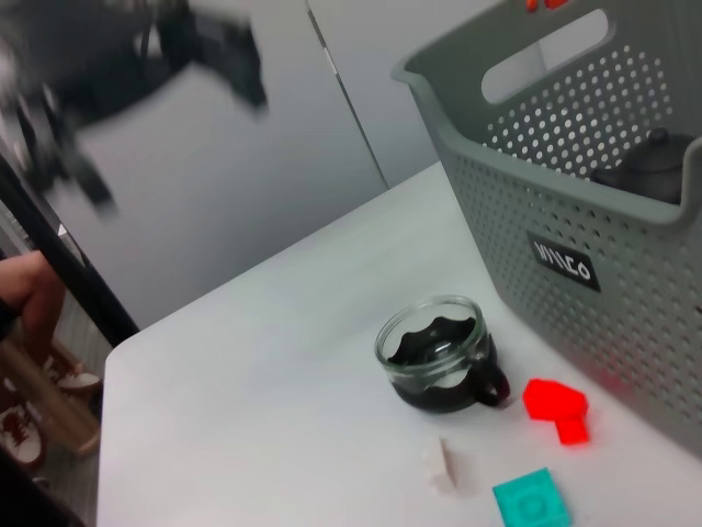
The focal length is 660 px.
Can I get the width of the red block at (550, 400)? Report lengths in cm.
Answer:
2.2 cm
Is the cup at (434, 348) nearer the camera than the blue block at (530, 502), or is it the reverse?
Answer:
The blue block
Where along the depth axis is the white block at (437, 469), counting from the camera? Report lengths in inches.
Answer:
15.6 in
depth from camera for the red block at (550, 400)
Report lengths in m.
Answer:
0.393 m
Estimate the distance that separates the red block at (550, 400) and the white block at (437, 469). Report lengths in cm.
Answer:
7.8 cm
